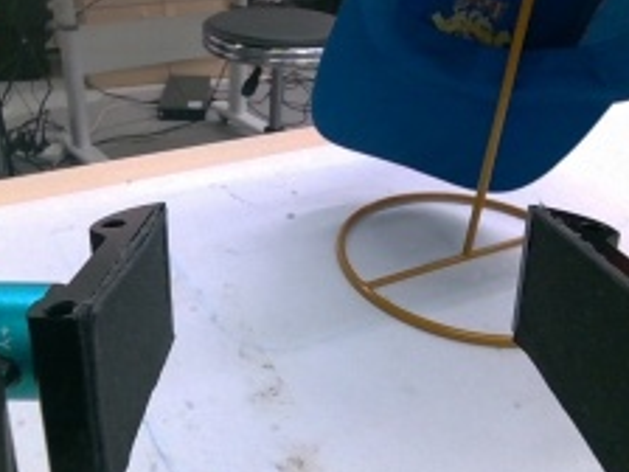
[request] Depth to point (343, 184), please. Report lengths in m. Leave out the unit.
[reply] 0.450
[request] Depth to point (577, 80), please. Report lengths in m. Leave out the unit.
[reply] 0.332
[request] Depth to point (461, 318), please. Report lengths in m. Leave out the unit.
[reply] 0.321
[request] Depth to point (388, 43), please. Report lengths in m. Leave out the unit.
[reply] 0.335
[request] Depth to point (433, 198), please. Report lengths in m. Leave out the unit.
[reply] 0.433
[request] Depth to point (540, 164), please. Report lengths in m. Leave out the unit.
[reply] 0.371
[request] the depth at point (110, 172) (m)? Leave out the unit.
[reply] 0.469
